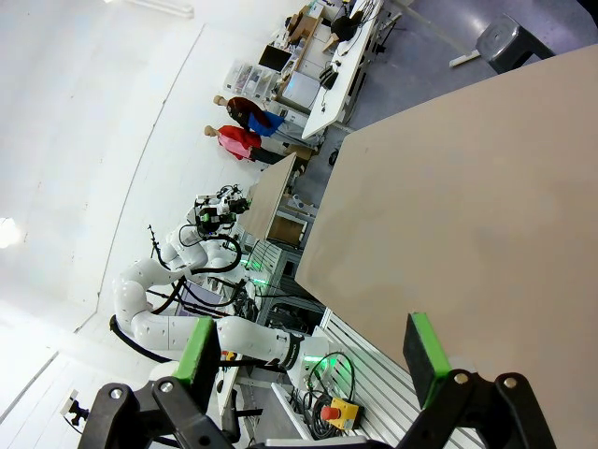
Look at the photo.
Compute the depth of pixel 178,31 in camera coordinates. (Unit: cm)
451.5 centimeters
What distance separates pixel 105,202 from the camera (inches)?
177.0 inches
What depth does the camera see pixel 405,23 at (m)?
3.296 meters
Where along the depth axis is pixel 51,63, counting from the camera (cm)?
372.6 centimeters
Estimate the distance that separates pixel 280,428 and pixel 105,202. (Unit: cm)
457.9 centimeters
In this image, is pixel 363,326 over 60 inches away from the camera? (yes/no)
No
